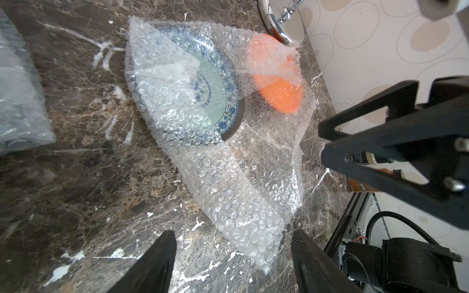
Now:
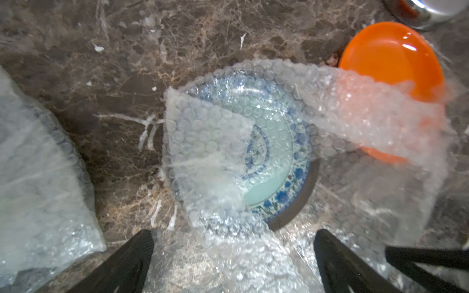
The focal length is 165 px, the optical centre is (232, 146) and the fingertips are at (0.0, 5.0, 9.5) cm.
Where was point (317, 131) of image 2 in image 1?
[241, 79]
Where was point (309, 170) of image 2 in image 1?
[238, 107]
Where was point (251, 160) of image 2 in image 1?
[198, 95]
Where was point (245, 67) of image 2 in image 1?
[191, 25]
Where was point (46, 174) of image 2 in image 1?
out of view
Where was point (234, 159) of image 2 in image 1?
[188, 80]
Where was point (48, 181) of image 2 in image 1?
out of view
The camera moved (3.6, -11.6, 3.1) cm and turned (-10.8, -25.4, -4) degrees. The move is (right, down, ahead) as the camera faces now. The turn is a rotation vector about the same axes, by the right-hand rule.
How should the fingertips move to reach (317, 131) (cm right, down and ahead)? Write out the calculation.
Same point in image 1: (241, 79)
Lens distortion: small
Corrected for the turn = (241, 79) rotated by (10.8, 25.4, 4) degrees = (336, 28)
Parallax in y = 28 - 131 = -103 px
Pixels from centre = 28 - 146 = -118 px
Depth = (focal length * move down - pixels from centre * move ahead) / parallax = (165 * (-11.6) - (-118) * 3.1) / (-103) = (-1914 - (-365.8)) / (-103) = -1548.2 / (-103) = 15.0 cm
Right of the camera = (x - centre x) * depth / focal length = (317 - 232) * 15.0 / 165 = 7.7 cm
Down from the camera = (y - centre y) * depth / focal length = (131 - 146) * 15.0 / 165 = -1.4 cm
From the fingertips = (right, down, depth) - fingertips = (7.7, -1.4, 15.0) - (0.0, 5.0, 9.5) = (7.7, -6.4, 5.5) cm
Between the fingers? no
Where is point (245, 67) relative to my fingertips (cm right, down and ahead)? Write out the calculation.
Same point in image 1: (191, 25)
Lens distortion: small
Corrected for the turn = (191, 25) rotated by (10.8, 25.4, 4) degrees = (276, -32)
Parallax in y = -32 - 67 = -99 px
Pixels from centre = -32 - 146 = -178 px
Depth = (focal length * move down - pixels from centre * move ahead) / parallax = (165 * (-11.6) - (-178) * 3.1) / (-99) = (-1914 - (-551.8)) / (-99) = -1362.2 / (-99) = 13.8 cm
Right of the camera ≈ 1.1 cm
Down from the camera ≈ -6.1 cm
From the fingertips = (right, down, depth) - fingertips = (1.1, -6.1, 13.8) - (0.0, 5.0, 9.5) = (1.1, -11.1, 4.3) cm
Between the fingers? no
